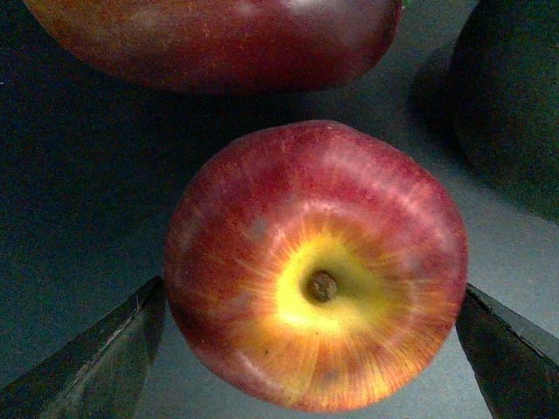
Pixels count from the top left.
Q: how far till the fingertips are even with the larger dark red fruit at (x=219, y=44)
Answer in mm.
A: Approximately 18 millimetres.
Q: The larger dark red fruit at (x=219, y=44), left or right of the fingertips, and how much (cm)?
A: Left: 2.3 centimetres.
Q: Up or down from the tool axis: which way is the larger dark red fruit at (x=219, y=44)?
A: Up.
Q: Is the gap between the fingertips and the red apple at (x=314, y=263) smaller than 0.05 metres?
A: Yes.
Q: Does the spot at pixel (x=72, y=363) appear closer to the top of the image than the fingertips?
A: No.
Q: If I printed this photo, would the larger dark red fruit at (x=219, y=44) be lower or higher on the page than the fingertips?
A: Higher.
